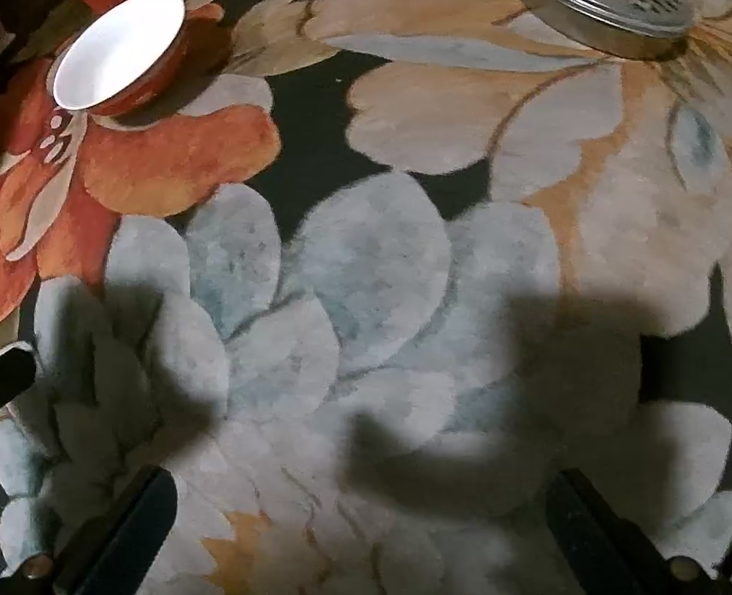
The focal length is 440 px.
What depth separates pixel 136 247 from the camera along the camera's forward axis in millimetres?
243

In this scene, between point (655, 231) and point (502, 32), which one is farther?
point (502, 32)

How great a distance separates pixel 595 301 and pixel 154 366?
0.773 feet

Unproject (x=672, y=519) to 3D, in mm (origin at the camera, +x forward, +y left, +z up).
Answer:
(167, -161, -108)

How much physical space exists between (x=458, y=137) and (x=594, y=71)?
112 millimetres

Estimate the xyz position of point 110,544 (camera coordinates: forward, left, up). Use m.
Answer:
(0.070, 0.053, -0.049)

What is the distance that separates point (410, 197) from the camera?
0.737 feet

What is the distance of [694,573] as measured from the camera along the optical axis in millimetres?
55

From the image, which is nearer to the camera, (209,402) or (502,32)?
(209,402)

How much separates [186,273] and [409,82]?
0.170 metres

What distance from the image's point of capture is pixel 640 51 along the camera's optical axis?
21.9 centimetres

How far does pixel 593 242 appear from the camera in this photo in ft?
0.677

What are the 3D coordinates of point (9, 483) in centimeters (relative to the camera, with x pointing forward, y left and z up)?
(22.2, 25.9, -12.4)

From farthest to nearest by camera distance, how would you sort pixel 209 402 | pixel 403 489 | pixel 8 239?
pixel 8 239 > pixel 209 402 > pixel 403 489

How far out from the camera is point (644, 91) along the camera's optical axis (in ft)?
0.731

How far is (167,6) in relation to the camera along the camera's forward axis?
237mm

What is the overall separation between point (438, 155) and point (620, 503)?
201mm

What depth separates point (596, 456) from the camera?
0.182m

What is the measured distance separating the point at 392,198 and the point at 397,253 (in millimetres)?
30

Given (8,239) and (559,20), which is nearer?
(559,20)

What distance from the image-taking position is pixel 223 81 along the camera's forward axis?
0.865 feet

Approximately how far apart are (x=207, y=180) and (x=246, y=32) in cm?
12.9

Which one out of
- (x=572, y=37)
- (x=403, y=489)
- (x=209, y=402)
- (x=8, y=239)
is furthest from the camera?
(x=8, y=239)
